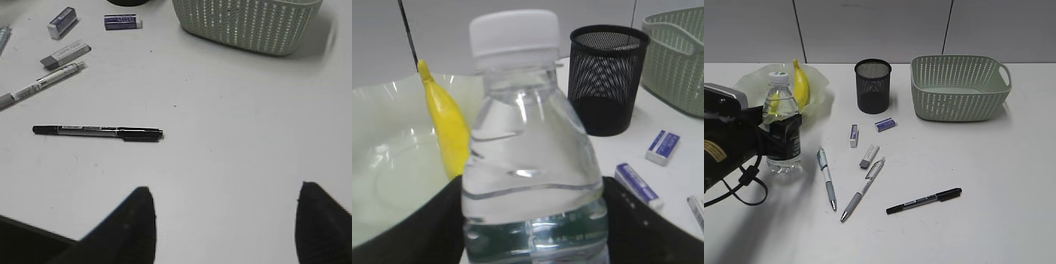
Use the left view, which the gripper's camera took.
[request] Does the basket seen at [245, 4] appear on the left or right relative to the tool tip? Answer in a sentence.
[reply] Relative to the end effector, the basket seen at [245, 4] falls on the right.
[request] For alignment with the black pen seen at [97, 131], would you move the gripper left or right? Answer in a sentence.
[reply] To grasp the black pen seen at [97, 131], the jaws have to slide left.
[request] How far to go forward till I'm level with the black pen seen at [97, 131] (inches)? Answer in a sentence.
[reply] The gripper's remaining advance to be level with the black pen seen at [97, 131] is 10.9 inches.
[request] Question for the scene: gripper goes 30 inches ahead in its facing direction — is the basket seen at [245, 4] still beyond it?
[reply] no
